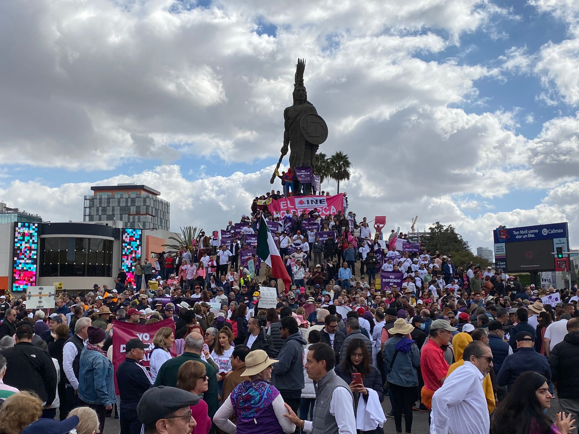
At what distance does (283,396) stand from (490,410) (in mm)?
2751

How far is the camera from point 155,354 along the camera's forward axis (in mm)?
6922

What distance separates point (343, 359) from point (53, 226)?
50.0m

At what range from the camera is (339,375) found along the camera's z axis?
636 centimetres

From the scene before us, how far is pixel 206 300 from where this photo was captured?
630 inches

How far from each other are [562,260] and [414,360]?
28047 mm

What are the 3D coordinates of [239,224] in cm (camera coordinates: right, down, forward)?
(-250, 39, 2709)

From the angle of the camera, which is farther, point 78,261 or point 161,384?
point 78,261

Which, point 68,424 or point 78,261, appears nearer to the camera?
point 68,424

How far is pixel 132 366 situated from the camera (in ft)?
20.5

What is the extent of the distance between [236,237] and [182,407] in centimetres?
2372

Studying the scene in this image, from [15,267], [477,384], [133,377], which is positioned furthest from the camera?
[15,267]

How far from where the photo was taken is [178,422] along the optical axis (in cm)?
307

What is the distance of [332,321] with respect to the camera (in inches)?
339

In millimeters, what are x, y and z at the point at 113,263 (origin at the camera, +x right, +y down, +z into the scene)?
(-17877, 4685, 55219)

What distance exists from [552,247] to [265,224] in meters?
24.5

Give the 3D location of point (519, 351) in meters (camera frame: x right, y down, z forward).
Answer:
(2.85, 1.67, 6.75)

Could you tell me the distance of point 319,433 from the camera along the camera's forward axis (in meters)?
4.64

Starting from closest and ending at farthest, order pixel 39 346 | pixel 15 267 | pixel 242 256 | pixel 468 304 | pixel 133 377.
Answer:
pixel 133 377 → pixel 39 346 → pixel 468 304 → pixel 242 256 → pixel 15 267

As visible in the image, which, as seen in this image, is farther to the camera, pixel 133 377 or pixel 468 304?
pixel 468 304

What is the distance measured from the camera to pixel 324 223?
2719cm

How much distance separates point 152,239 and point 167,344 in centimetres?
6685

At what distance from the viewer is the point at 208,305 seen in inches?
458
